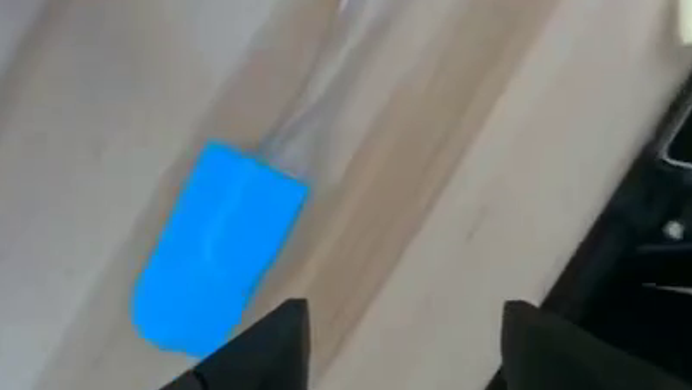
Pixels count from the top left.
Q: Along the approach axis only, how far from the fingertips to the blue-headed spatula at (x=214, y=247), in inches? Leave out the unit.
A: 2
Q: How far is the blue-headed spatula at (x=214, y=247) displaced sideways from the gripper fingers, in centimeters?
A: left: 5
